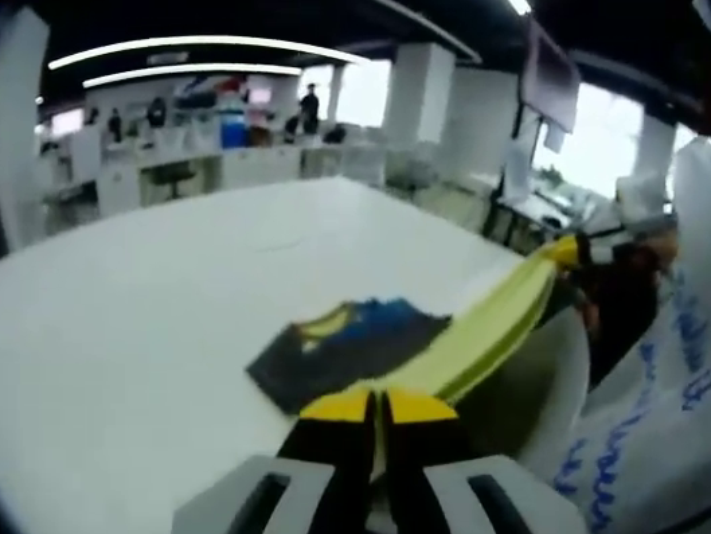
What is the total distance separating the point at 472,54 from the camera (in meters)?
3.449

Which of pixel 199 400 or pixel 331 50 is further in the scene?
pixel 331 50

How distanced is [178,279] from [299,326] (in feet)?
1.061

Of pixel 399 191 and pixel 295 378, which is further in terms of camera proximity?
pixel 399 191

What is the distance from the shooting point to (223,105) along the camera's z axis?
15.551ft

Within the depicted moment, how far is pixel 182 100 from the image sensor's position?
4304mm

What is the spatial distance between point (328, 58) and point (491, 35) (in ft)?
11.242

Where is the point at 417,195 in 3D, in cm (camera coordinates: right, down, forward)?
(90.8, -106.1, 408.6)

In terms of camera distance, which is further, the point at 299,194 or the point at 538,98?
the point at 299,194

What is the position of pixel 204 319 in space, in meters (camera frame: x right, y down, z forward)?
(-0.281, 0.096, 0.473)

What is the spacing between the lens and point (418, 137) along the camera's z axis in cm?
407.7

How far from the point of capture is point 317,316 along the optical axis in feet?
1.727

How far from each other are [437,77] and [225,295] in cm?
466.6

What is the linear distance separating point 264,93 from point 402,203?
189.53 inches

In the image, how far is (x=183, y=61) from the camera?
3.891 meters

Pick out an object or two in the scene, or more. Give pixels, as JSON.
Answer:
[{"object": "yellow garment", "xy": [492, 324]}]

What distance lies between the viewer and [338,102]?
529.3cm

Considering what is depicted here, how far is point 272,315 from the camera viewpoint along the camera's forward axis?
1.684 feet
